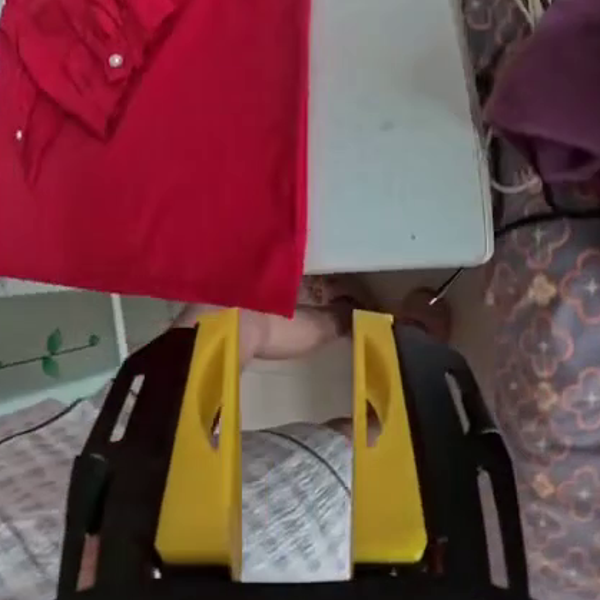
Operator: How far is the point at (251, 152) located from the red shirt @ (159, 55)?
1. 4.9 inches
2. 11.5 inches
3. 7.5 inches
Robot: 1. 4.9 inches
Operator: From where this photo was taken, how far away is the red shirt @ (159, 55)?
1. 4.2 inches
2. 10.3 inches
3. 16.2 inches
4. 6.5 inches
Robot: 2. 10.3 inches
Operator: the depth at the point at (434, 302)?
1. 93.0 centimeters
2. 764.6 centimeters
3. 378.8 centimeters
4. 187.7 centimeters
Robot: 1. 93.0 centimeters
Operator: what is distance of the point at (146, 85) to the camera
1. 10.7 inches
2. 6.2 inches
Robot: 1. 10.7 inches
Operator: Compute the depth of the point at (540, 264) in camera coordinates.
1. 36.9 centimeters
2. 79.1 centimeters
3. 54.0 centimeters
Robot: 1. 36.9 centimeters
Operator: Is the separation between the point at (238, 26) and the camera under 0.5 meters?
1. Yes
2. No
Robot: 1. Yes
